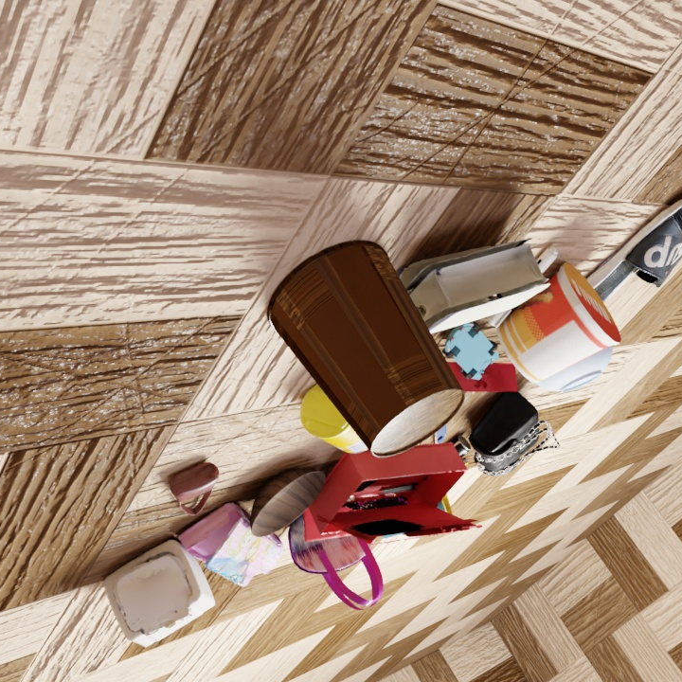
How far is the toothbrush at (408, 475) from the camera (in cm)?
141.4
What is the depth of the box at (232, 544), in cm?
119.5
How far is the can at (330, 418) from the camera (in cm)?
102.5
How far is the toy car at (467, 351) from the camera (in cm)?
112.0
